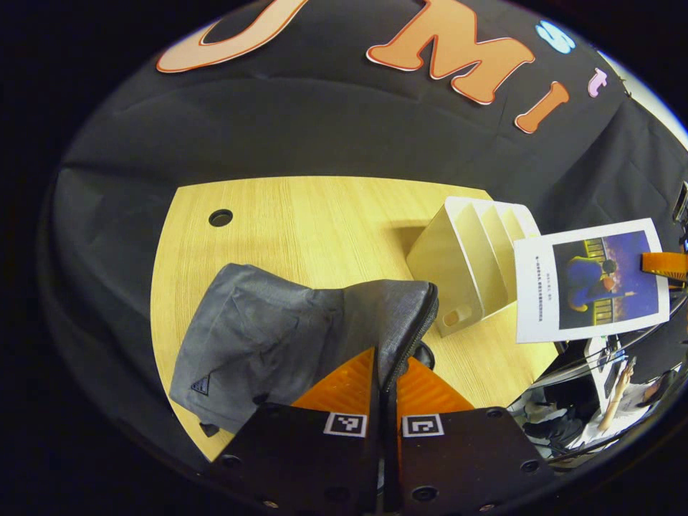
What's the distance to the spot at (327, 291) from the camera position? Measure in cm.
The depth is 39.3 centimetres.
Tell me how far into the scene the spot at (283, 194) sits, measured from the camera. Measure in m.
0.563 metres from the camera.
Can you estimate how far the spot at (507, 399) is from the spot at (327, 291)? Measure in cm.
It's about 51.3 centimetres.
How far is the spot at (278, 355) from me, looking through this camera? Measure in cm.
It's about 31.9 centimetres away.
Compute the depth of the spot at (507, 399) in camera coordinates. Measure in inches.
The depth is 13.3 inches.
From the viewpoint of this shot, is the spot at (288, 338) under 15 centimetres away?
No
